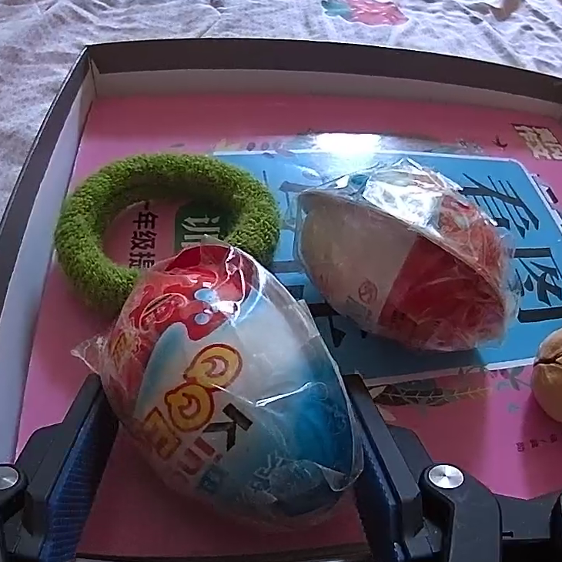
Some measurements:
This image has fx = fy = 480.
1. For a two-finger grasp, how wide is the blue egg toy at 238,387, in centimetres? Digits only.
4.4
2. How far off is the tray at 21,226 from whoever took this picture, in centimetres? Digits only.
15.1
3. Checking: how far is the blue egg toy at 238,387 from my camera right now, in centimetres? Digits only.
8.5
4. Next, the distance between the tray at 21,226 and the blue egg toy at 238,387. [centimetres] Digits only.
10.4
